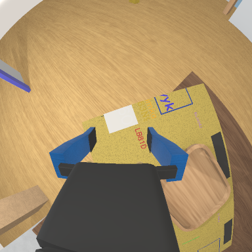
Give me the direct distance from the tray at (197, 189) to pixel (189, 56). Answer: Best guess: 134.1 cm.
Estimate the distance from the camera to the tray at (197, 189). Answer: 19.3 cm or so.
Are the camera and pixel (4, 145) more than 46 cm apart? (yes/no) Answer: Yes.
pixel (55, 100) vs pixel (169, 121), which is further away Answer: Pixel (55, 100), I'd say.
In this picture, how far from the camera is pixel (28, 30)? Answer: Roughly 135.2 cm.
